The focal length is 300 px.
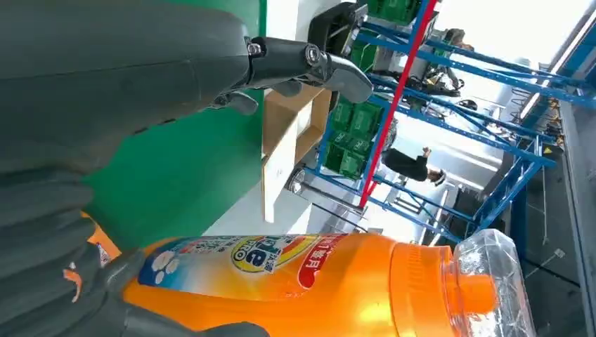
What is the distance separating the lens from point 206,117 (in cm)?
65.9

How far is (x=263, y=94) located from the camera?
2.714 ft
